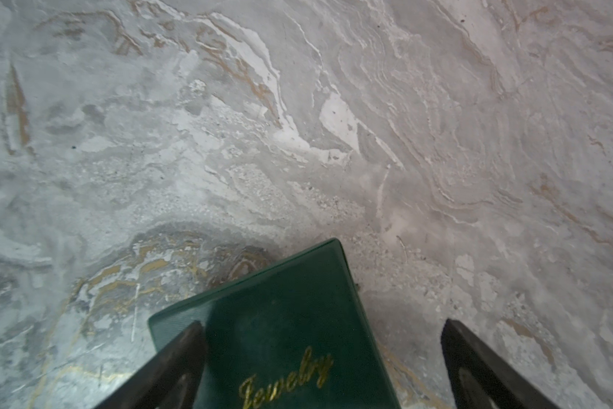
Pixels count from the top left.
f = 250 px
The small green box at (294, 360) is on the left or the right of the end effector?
left

